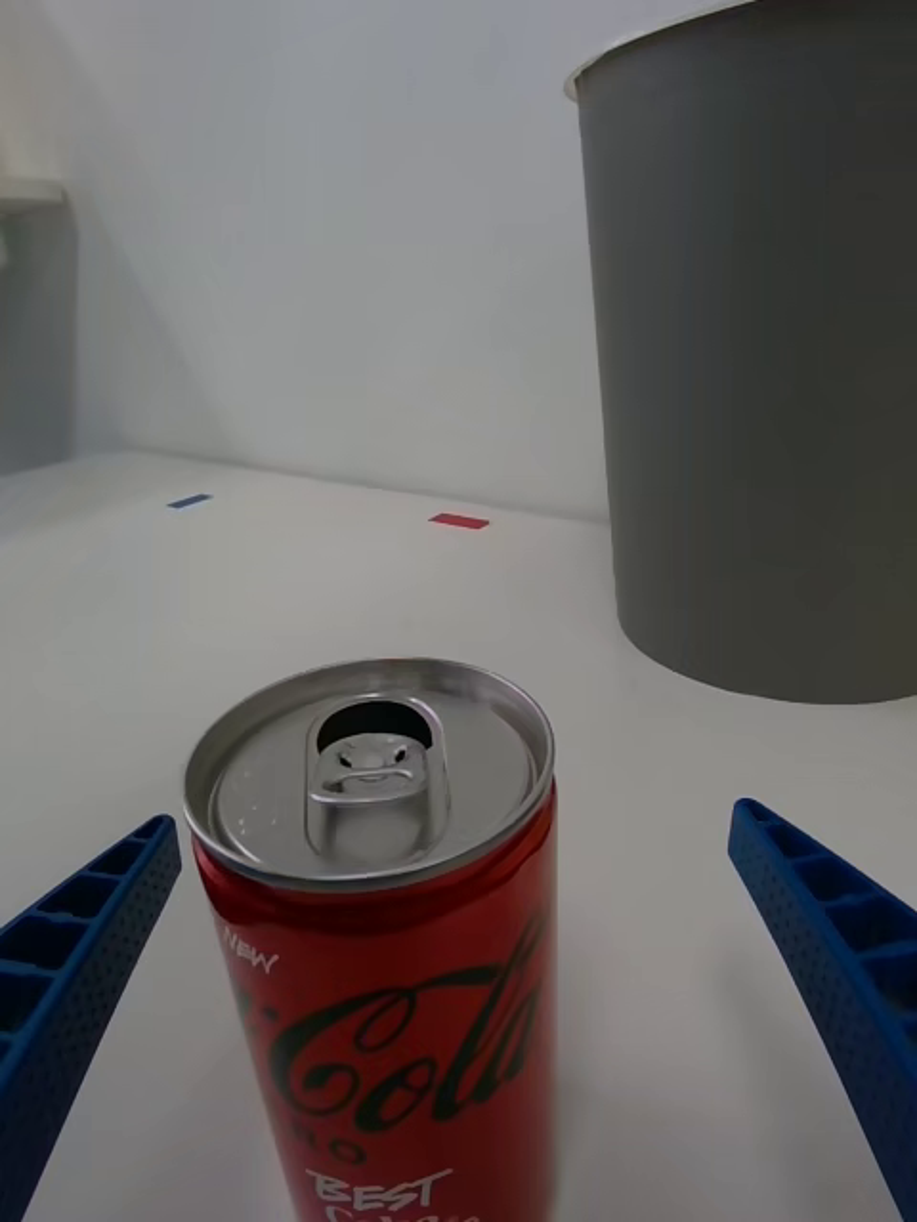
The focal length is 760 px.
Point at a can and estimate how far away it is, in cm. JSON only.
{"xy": [383, 936], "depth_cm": 8.7}
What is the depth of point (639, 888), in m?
0.21
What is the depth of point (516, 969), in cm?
9.9
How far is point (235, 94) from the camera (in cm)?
57.2
